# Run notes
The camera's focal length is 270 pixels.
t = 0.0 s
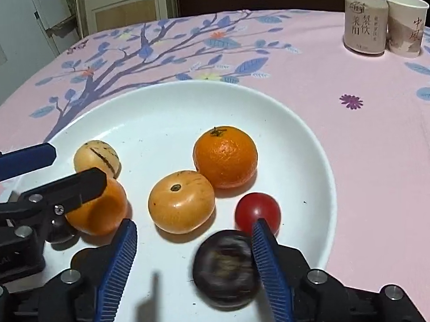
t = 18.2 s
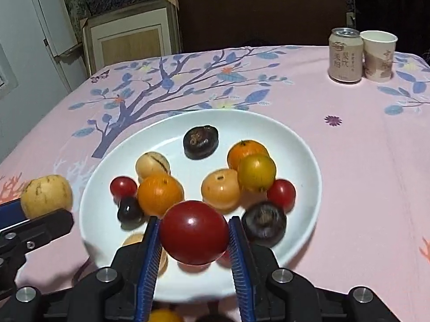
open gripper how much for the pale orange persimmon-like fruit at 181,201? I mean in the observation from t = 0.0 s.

0.045 m

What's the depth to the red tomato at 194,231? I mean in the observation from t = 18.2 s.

0.107 m

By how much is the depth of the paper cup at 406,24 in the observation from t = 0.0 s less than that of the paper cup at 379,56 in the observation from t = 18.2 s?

0.119 m

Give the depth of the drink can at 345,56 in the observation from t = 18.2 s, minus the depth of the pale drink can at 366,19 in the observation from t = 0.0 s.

0.120 m

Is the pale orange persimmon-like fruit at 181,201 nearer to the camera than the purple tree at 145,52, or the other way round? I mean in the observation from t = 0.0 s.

The pale orange persimmon-like fruit

